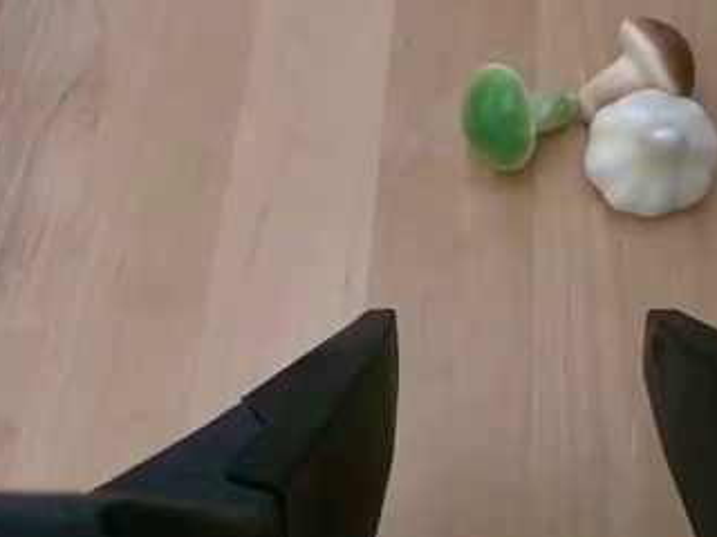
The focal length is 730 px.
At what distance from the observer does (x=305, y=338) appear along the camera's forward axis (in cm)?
21.0

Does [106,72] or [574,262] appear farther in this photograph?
[106,72]

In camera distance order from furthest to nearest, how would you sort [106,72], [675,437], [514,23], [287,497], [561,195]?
[106,72] > [514,23] > [561,195] > [675,437] > [287,497]

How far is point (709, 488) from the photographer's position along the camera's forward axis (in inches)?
3.30

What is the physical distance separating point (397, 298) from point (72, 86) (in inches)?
5.33

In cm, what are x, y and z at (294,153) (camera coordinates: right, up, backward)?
(-1.9, 3.6, -23.1)

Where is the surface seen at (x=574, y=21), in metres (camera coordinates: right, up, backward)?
(0.072, 0.082, -0.229)

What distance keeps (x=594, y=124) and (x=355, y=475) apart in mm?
151

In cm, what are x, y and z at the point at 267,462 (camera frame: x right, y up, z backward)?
(-0.7, -1.7, -6.5)

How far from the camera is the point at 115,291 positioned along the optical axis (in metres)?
0.226

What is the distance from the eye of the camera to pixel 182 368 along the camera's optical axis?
21.4 centimetres

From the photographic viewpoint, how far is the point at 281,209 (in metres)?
0.225

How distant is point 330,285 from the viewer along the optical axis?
0.703 feet

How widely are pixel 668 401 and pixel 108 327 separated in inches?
6.70

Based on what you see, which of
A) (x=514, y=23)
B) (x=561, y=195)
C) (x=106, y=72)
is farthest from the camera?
(x=106, y=72)

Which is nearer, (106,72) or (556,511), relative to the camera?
(556,511)

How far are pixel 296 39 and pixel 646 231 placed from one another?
0.430ft

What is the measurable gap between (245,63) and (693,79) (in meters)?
0.143

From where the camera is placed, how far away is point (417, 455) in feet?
0.636

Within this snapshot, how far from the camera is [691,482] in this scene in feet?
0.292

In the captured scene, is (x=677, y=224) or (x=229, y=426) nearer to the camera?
(x=229, y=426)

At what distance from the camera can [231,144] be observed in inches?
9.30

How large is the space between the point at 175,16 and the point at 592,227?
0.160 metres
